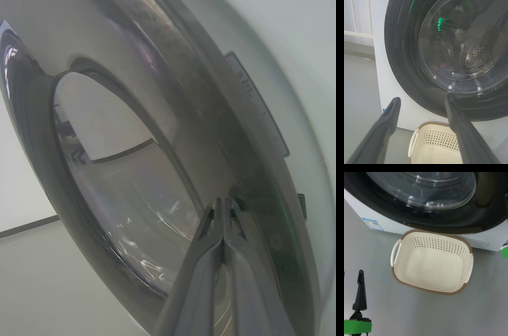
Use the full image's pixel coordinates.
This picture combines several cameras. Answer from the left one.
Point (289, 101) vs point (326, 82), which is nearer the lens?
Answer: point (326, 82)
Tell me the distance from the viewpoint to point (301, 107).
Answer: approx. 5.3 in
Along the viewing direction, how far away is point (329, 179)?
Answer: approx. 5.4 in
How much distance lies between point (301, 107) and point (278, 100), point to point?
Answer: approx. 0.6 in
